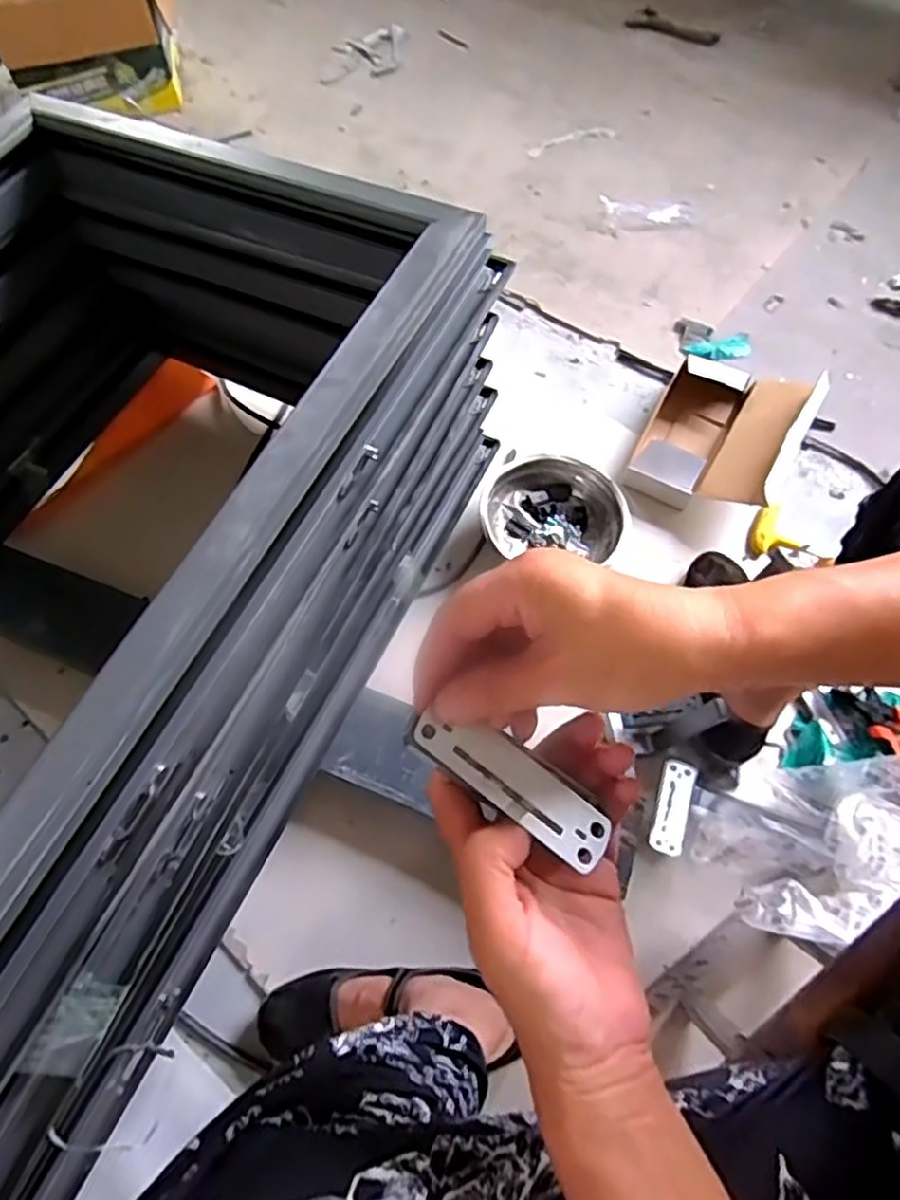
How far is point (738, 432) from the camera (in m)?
0.904
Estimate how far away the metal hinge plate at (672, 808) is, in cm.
70.8
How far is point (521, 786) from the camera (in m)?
0.299
